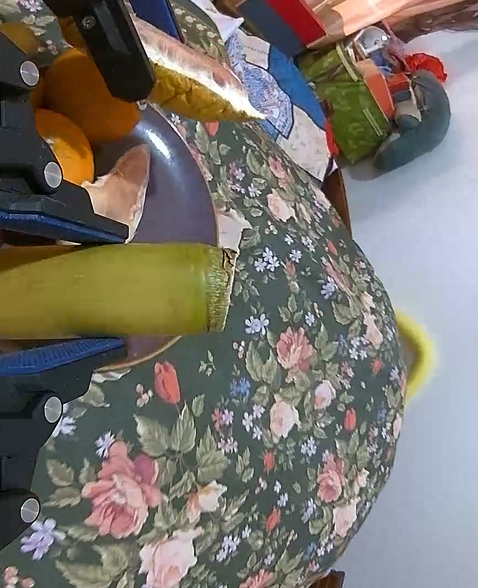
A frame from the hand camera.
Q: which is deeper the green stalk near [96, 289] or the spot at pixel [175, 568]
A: the spot at pixel [175, 568]
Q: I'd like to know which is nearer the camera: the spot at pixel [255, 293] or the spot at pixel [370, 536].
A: the spot at pixel [255, 293]
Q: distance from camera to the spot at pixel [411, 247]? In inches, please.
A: 52.5 inches
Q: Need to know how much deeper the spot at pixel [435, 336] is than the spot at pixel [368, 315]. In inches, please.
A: 27.3 inches
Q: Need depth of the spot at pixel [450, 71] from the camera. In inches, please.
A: 52.8 inches
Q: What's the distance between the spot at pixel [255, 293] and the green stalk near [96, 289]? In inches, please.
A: 8.5 inches
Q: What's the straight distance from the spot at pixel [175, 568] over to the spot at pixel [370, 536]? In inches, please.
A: 49.0 inches
